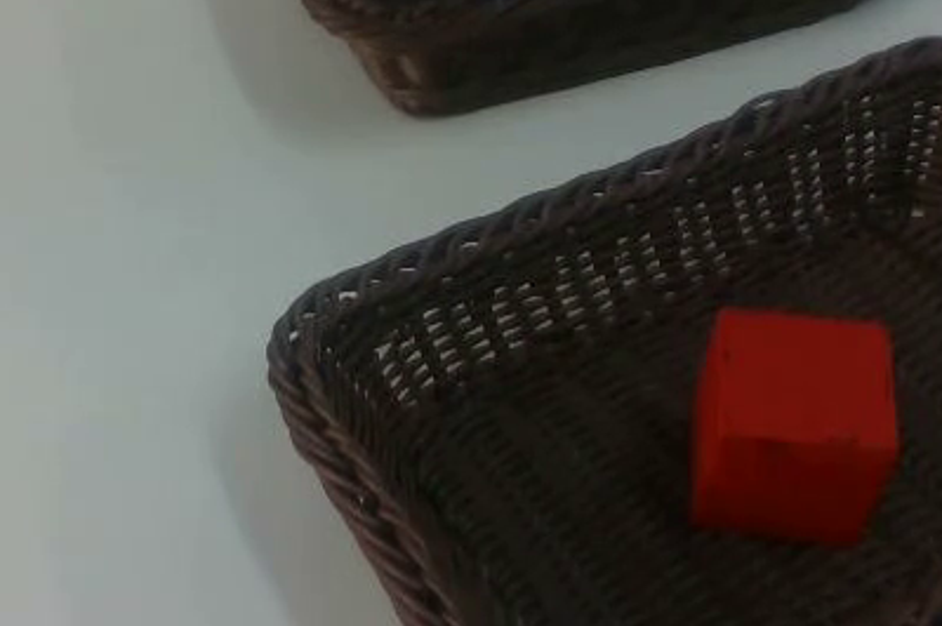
Query: Suppose the arm on whichever side of the frame is closer handles the red plain-faced cube located at 794,424. Is that the right-side arm?
Result: Yes
Query: If the photo were flipped horizontally, which side would the red plain-faced cube located at 794,424 be on, right or left?
Result: Left
